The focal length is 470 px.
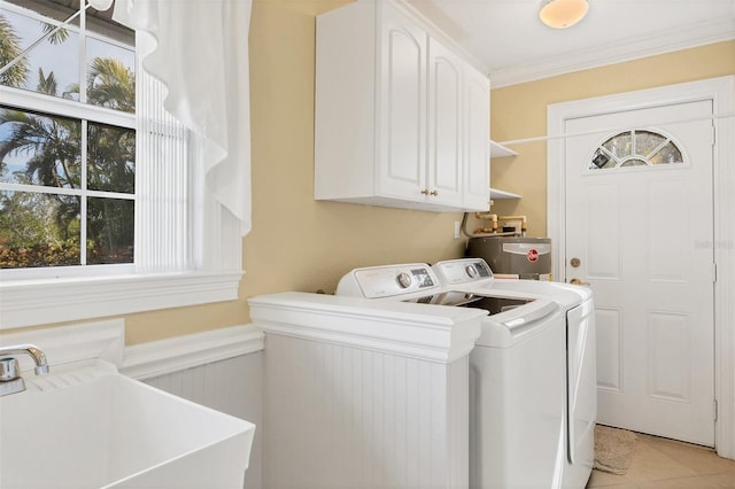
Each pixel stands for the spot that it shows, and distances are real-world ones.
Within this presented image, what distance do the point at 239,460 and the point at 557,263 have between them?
9.55 feet

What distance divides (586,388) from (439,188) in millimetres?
1115

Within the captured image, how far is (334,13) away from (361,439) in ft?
5.26

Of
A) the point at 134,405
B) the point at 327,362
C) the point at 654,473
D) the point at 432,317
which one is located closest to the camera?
the point at 134,405

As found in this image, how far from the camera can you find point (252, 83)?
166 centimetres

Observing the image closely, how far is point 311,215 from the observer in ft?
6.32

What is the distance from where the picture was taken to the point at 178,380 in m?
1.43

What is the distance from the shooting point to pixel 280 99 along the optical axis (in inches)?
69.9

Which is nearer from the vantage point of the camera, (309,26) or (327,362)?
(327,362)

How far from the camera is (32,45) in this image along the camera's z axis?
4.04 ft

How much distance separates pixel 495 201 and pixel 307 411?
249cm

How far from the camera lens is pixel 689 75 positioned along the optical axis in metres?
2.81

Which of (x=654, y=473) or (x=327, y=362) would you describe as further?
(x=654, y=473)

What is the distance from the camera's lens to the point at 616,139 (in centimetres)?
308

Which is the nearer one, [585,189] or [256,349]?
[256,349]

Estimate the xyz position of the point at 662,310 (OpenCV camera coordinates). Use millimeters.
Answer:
(1845, 414, 2916)

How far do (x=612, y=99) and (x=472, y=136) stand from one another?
1247mm

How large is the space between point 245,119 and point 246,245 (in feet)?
1.41

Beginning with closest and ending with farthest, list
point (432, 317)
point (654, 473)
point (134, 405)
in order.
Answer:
point (134, 405), point (432, 317), point (654, 473)

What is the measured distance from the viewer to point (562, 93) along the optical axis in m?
3.22

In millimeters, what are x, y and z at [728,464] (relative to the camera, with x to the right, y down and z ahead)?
(2011, 1225, 2592)

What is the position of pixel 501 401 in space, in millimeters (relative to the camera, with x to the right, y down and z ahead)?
(395, 462, 1373)

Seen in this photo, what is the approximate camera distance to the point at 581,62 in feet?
10.2
